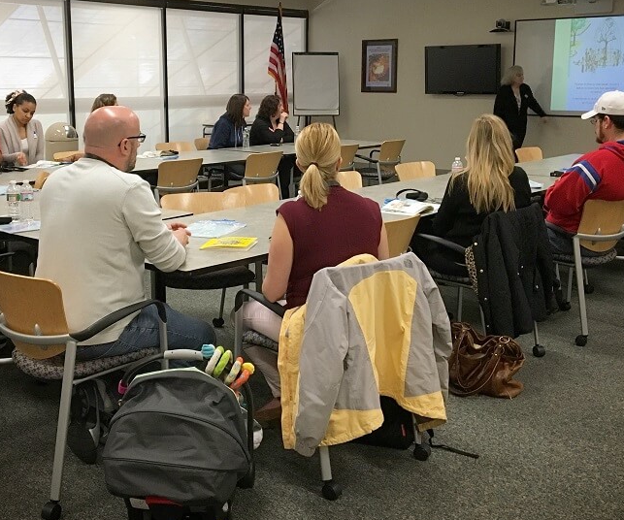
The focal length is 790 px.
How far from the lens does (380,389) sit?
268 centimetres

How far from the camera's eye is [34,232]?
337cm

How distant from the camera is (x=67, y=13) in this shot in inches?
351

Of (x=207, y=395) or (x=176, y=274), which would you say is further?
(x=176, y=274)

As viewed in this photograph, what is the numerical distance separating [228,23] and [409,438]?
889 cm

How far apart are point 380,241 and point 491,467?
2.98 ft

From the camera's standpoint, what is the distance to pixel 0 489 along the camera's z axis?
2669mm

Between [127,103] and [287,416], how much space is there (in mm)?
7991

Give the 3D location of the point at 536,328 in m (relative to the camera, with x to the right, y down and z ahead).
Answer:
(1.14, 0.35, 4.04)

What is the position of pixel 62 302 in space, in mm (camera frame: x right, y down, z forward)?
(-770, 130, 2430)

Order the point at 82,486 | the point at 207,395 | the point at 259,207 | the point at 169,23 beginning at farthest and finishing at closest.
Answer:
the point at 169,23 > the point at 259,207 > the point at 82,486 > the point at 207,395

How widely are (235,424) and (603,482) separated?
1.36 m

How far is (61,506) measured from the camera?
100 inches

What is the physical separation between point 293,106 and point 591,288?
696cm

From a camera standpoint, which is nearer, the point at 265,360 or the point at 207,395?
the point at 207,395

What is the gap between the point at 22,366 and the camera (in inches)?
104

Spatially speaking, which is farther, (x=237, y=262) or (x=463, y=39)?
(x=463, y=39)

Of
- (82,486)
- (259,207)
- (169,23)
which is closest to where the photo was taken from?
(82,486)

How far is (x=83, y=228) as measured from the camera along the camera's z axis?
2.56 m

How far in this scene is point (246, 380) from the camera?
242 cm

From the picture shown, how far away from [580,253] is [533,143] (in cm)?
589

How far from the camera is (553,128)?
381 inches

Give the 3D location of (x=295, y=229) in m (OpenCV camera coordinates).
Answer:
(-0.06, -0.11, 2.73)
